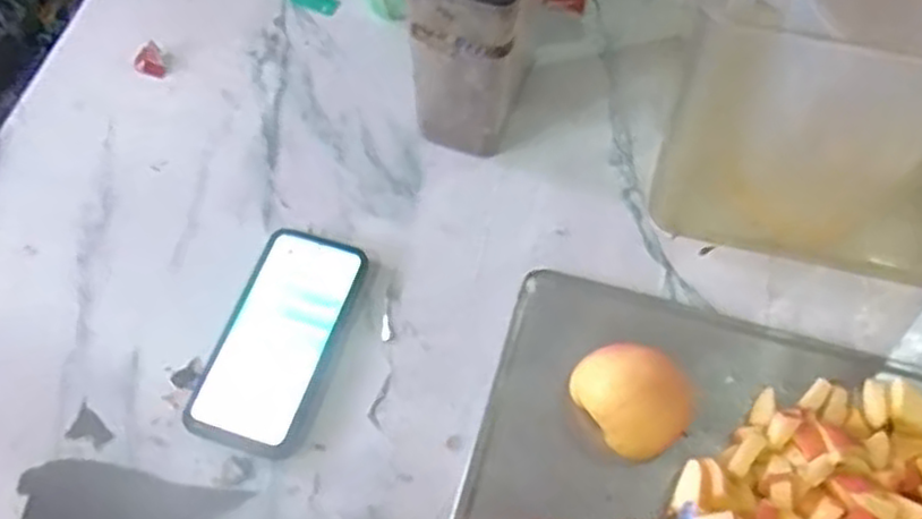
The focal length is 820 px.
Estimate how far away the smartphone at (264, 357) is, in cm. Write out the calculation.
Edges: (329, 240), (234, 448)
Real span across the view: about 17.0 cm
Span in the image = sqrt((329 - 234)^2 + (448 - 240)^2) = 229 px
Depth = focal length * real span / span in the image = 820 * 17.0 / 229 = 60.9 cm
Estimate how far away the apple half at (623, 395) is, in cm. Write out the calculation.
Edges: (596, 349), (671, 445)
Real span across the view: about 8.5 cm
Span in the image = sqrt((671 - 596)^2 + (445 - 349)^2) = 122 px
Depth = focal length * real span / span in the image = 820 * 8.5 / 122 = 57.1 cm
